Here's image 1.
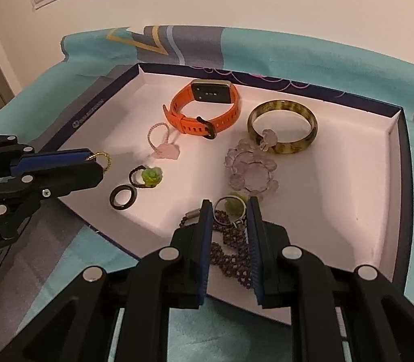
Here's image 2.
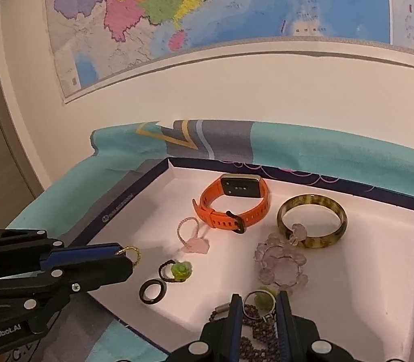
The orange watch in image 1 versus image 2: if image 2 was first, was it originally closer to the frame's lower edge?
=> yes
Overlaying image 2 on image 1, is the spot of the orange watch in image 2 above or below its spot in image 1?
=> below
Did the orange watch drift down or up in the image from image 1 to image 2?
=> down
